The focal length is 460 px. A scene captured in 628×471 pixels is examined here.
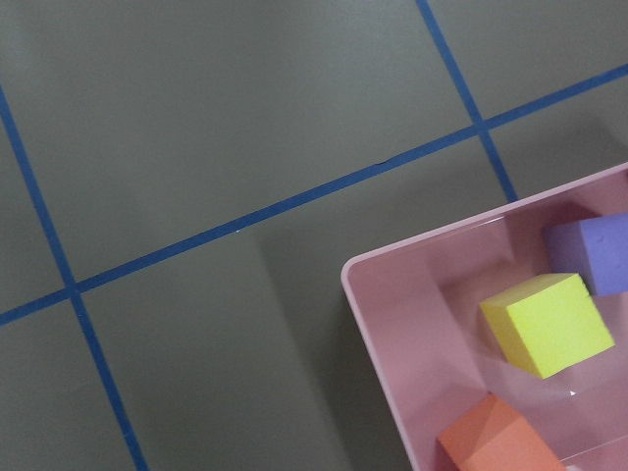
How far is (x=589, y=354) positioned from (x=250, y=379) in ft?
0.900

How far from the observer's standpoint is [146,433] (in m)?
0.405

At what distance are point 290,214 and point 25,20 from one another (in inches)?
12.27

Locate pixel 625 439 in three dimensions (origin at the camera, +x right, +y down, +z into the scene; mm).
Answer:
(276, 179, 400)

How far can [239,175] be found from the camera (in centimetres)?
41.8

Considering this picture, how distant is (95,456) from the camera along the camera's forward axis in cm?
40.4

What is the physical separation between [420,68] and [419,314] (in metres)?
0.227

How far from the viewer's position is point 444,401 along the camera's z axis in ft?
1.320

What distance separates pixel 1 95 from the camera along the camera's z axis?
0.422 metres

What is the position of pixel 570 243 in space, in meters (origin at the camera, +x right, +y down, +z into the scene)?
(0.206, 0.005, 0.366)

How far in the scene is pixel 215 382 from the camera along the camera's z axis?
0.408 m

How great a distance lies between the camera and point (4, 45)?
0.425 meters

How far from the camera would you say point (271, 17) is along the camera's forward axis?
0.426 m

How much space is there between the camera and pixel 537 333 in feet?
1.125

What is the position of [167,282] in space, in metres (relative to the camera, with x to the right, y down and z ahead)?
(-0.133, 0.040, 0.412)

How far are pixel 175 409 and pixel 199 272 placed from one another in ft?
0.407

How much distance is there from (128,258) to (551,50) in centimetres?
43.6
